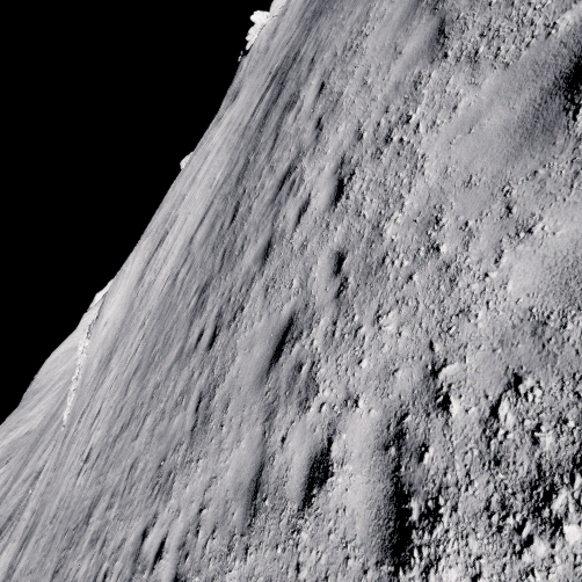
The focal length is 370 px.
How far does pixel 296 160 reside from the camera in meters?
7.66

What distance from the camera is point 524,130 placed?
2813 mm

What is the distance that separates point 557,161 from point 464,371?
158 centimetres

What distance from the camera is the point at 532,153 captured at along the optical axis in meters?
2.67

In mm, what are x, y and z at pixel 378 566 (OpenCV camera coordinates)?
(598, 1870, 2465)

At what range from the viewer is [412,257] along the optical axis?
3389mm

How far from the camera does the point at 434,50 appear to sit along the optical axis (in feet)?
14.8

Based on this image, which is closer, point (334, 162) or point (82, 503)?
point (334, 162)

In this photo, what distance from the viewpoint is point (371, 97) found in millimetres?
5597

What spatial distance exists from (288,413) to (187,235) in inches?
590

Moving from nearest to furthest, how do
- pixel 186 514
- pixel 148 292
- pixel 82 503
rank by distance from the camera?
pixel 186 514, pixel 82 503, pixel 148 292

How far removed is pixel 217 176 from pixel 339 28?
9.58 meters

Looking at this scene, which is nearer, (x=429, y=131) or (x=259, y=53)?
(x=429, y=131)

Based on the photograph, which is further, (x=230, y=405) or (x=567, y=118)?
(x=230, y=405)

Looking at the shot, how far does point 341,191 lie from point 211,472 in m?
4.39

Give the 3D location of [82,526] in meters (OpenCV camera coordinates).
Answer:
(-6.36, 7.25, 11.70)

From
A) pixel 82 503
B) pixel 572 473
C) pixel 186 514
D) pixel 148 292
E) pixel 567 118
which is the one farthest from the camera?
pixel 148 292

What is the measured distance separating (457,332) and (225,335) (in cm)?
517

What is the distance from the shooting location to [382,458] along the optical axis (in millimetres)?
2792

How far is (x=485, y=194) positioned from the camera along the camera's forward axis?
9.57 feet

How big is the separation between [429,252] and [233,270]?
577 centimetres

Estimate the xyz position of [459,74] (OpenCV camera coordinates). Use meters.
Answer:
(1.79, -2.28, 3.85)

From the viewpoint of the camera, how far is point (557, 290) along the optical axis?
84.2 inches
